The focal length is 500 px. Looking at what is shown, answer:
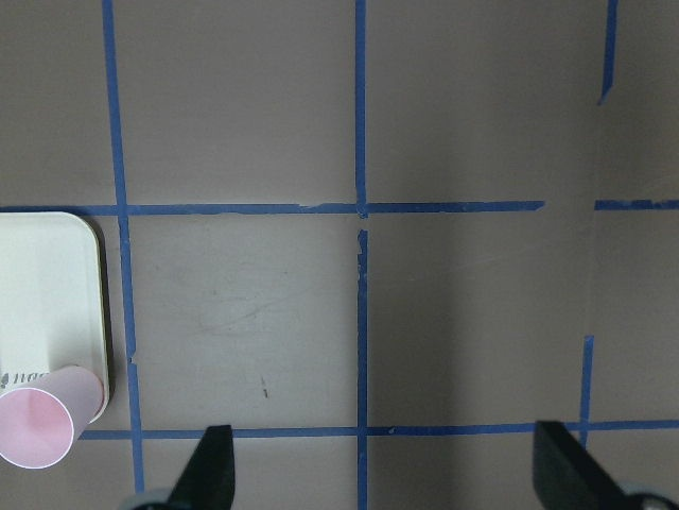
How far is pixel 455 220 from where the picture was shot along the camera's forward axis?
501 mm

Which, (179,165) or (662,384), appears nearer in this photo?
(179,165)

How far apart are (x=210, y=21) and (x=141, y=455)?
0.45 metres

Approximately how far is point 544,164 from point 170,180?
37.1 cm

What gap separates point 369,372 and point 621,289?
0.909ft

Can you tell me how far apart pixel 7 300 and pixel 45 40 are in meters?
0.26

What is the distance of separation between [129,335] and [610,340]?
0.51 meters

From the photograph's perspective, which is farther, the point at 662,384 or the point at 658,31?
the point at 662,384

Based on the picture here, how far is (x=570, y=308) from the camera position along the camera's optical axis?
0.52 m

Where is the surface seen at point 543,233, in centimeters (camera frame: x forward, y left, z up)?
(50.5, -19.9, 2.1)

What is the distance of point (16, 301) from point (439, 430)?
46.0cm

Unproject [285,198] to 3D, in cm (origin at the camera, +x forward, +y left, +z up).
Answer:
(49.3, 6.2, 5.6)

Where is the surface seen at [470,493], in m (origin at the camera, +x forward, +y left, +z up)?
(0.552, -0.137, -0.267)

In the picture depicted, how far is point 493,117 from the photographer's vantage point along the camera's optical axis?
485mm

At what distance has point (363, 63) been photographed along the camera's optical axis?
1.551 ft

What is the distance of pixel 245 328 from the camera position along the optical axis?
0.51 meters

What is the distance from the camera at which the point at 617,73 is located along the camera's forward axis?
1.576 ft

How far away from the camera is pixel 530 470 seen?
1.794 feet

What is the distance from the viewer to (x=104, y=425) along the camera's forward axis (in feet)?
1.73

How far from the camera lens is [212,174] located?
0.49m
